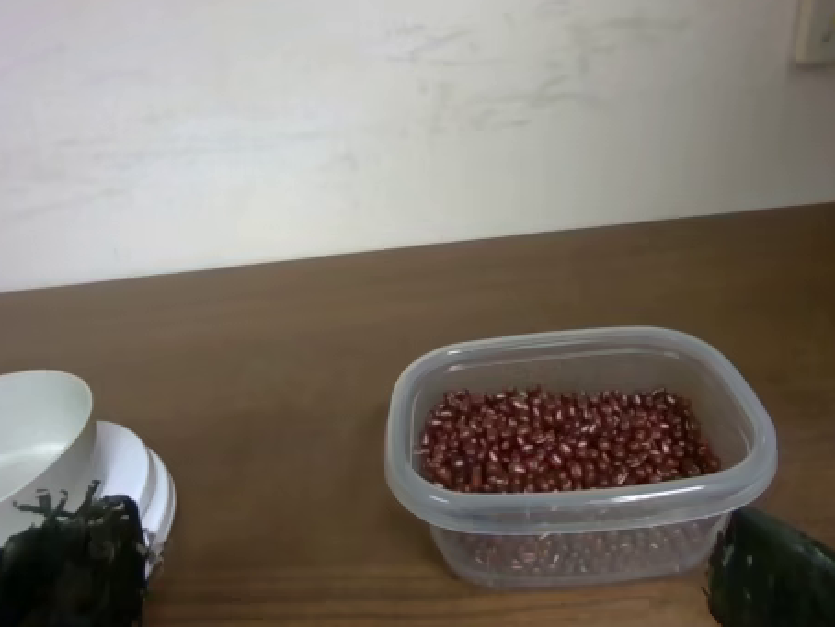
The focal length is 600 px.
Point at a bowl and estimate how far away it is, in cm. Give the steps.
Pixel: (596, 535)
Endpoints: (387, 472), (776, 442)
Span in pixels = sqrt((776 - 387)^2 + (472 - 442)^2) = 390 px
True span ≈ 15.6 cm
Depth = focal length * true span / span in pixels = 600 * 15.6 / 390 = 24.0 cm
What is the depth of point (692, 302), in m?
0.473
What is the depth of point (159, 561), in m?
0.299
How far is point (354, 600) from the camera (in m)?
0.277
